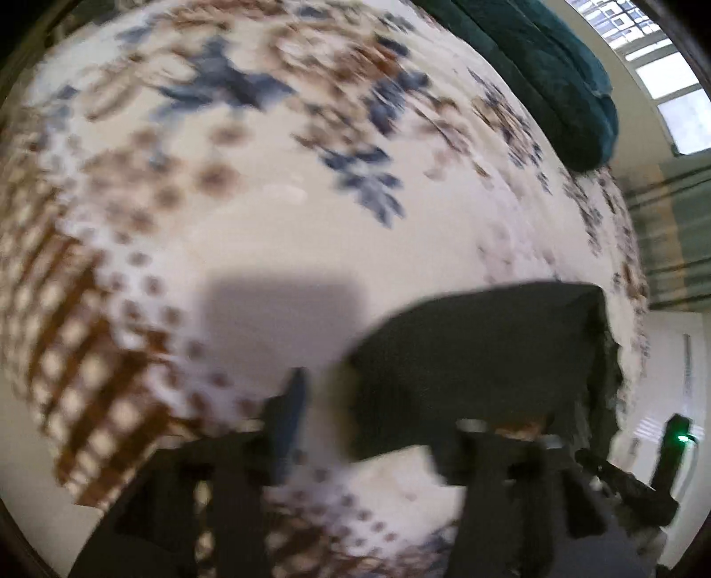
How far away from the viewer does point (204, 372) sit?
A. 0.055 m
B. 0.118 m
B
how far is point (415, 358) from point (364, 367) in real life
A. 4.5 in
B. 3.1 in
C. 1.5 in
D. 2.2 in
C
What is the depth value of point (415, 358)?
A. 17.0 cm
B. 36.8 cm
A
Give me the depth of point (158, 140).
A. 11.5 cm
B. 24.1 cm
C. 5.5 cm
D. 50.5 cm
A
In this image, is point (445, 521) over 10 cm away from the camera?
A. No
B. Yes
B
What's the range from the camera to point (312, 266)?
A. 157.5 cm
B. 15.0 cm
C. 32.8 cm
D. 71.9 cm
B
